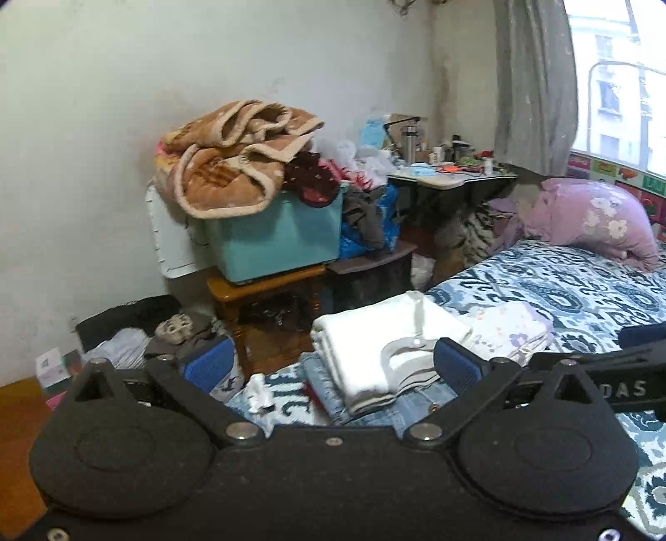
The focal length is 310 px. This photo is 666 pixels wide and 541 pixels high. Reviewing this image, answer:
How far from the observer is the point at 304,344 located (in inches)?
46.35

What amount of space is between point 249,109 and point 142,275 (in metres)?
0.770

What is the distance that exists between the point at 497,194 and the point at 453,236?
401 mm

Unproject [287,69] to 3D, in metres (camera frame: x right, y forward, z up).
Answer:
(-0.210, 1.187, 0.895)

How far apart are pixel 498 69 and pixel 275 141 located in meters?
1.507

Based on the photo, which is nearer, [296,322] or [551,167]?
[296,322]

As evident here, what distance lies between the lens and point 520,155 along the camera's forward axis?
150.1 centimetres

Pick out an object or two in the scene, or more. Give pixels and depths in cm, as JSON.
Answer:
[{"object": "floral cloth", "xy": [512, 333], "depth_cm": 46.3}]

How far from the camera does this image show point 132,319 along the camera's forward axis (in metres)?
1.021

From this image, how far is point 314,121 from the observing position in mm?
1019

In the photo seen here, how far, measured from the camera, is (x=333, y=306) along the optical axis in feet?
3.950

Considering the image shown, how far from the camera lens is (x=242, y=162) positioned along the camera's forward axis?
2.793 ft

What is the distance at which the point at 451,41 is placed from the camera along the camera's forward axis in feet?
5.269

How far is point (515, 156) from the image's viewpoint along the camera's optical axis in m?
1.529

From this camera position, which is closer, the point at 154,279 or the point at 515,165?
the point at 154,279

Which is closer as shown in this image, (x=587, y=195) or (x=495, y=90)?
(x=587, y=195)

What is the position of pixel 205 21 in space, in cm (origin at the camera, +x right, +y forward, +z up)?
(-52.8, 88.4, 100.9)

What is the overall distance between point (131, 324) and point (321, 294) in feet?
2.495
